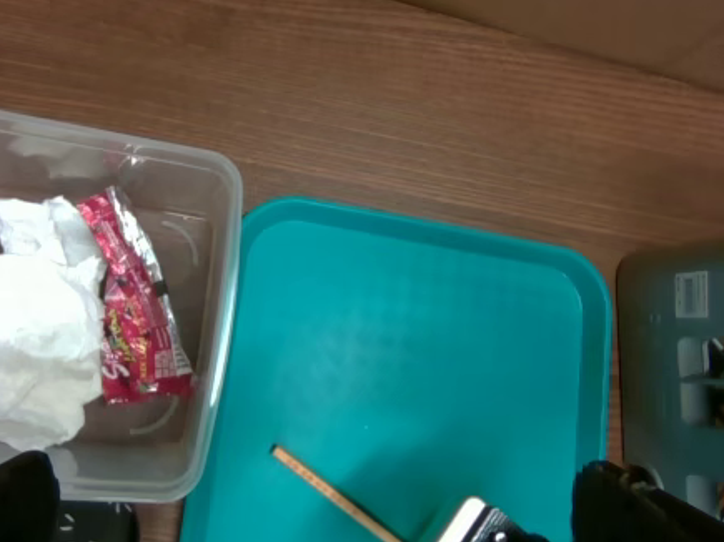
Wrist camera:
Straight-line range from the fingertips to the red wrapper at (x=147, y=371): 277 millimeters.
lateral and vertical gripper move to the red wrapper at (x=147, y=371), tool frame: 110 millimeters left, 128 millimeters down.
